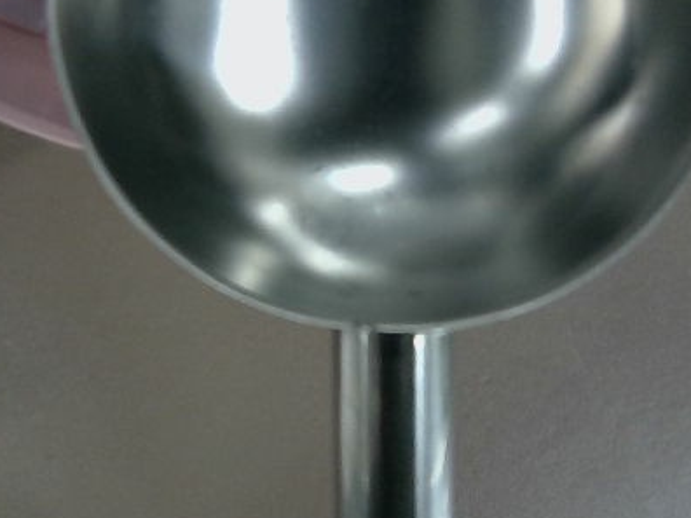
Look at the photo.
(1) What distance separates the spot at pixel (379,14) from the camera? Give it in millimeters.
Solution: About 135 millimeters.
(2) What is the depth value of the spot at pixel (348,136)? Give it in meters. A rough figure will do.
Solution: Close to 0.13 meters.
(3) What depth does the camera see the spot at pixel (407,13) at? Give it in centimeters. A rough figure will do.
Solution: 13 centimeters from the camera.
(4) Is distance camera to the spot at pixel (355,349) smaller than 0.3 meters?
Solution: yes
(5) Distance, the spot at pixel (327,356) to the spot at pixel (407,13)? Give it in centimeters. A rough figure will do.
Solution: 17 centimeters or so.
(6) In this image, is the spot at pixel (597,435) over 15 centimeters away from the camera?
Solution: yes
